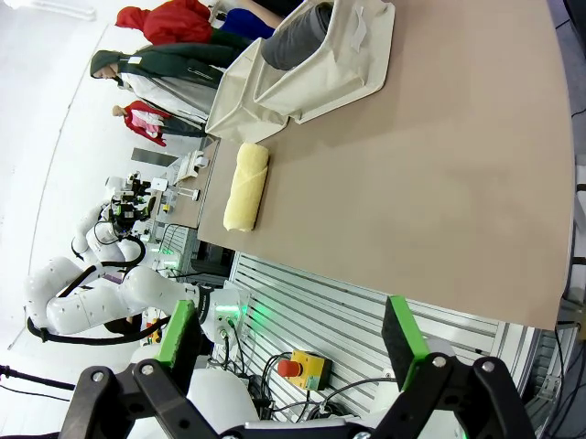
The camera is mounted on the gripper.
Question: How wide is the yellow towel at (241, 212), so I know how far to open the claw?
1. 11.5 centimetres
2. 7.6 centimetres
3. 17.4 centimetres
4. 5.0 centimetres
Answer: 2.

Question: What is the longest dimension of the yellow towel at (241, 212)?
1. 3.6 centimetres
2. 21.0 centimetres
3. 6.5 centimetres
4. 11.6 centimetres
Answer: 2.

